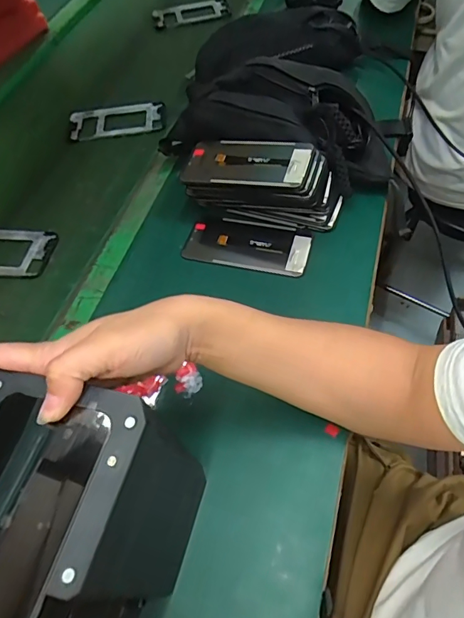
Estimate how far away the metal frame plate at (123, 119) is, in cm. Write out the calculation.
Opposite edges: (70, 127), (165, 116)
Real size ≈ 15.6 cm
Size in the image = √((165 - 70)² + (127 - 116)²) = 96 px
Focal length ≈ 440 px
Distance = focal length · real size / size in the image = 440 · 15.6 / 96 = 71.5 cm
